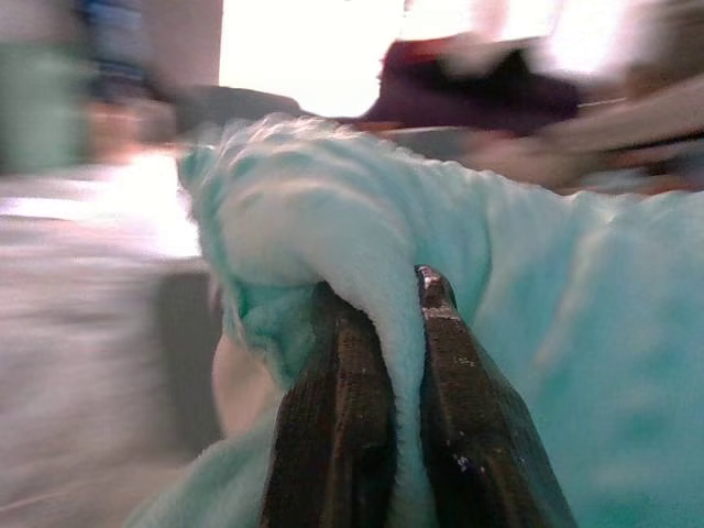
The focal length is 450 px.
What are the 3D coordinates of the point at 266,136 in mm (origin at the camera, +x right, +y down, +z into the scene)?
(-26, -38, 127)

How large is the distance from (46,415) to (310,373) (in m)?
1.097

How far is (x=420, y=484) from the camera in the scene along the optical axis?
61 millimetres

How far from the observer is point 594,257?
11.6cm

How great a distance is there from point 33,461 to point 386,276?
1057mm

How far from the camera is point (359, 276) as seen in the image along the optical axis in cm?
7.2

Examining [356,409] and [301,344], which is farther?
[301,344]

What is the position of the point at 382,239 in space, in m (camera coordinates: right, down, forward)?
(0.005, -0.005, 0.081)

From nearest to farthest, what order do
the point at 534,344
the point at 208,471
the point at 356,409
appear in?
the point at 356,409 → the point at 208,471 → the point at 534,344

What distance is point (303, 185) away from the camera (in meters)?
0.102

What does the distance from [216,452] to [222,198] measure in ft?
0.219

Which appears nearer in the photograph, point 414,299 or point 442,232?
point 414,299

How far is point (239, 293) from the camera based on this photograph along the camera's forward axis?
0.351 ft

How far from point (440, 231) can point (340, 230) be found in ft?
0.132

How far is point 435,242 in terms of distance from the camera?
113mm

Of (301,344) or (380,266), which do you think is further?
(301,344)

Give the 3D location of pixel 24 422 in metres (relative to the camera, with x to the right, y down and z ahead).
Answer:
(-0.666, 0.310, 0.895)

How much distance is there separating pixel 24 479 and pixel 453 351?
105.5cm

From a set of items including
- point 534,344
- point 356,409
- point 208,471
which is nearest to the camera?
point 356,409

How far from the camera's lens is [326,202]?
0.092 metres

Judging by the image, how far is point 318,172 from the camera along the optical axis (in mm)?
107

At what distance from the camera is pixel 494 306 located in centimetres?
11.1

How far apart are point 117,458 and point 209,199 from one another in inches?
37.36
